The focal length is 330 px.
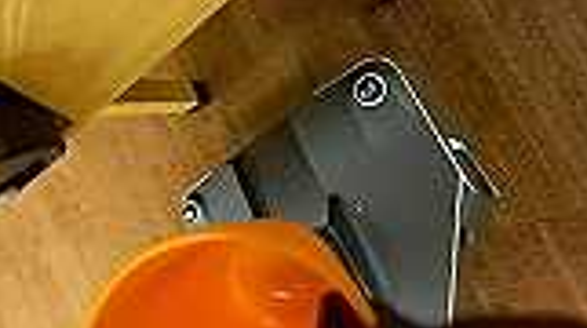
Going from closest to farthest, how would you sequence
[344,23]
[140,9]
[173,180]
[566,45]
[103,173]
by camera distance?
[140,9] < [566,45] < [344,23] < [173,180] < [103,173]

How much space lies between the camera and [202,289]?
0.501 feet

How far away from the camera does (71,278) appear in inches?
73.71

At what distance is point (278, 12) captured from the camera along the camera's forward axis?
2.987 feet

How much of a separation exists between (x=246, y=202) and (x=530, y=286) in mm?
666

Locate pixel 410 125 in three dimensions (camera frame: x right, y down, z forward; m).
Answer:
(0.184, -0.061, 0.517)

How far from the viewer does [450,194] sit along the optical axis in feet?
1.630

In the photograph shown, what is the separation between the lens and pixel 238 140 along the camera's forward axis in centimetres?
107.1

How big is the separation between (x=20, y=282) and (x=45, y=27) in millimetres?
2830

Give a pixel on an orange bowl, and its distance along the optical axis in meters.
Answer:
(231,282), 0.161 meters

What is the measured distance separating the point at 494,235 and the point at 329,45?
608 mm

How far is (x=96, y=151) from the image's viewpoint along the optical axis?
4.933 ft

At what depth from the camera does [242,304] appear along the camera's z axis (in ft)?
0.526

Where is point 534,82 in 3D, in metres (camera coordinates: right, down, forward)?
(0.493, -0.169, 0.664)

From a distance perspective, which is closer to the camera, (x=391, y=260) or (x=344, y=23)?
(x=391, y=260)

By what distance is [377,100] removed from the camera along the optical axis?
0.538 metres

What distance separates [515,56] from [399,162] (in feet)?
1.274

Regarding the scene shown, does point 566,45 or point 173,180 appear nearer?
point 566,45
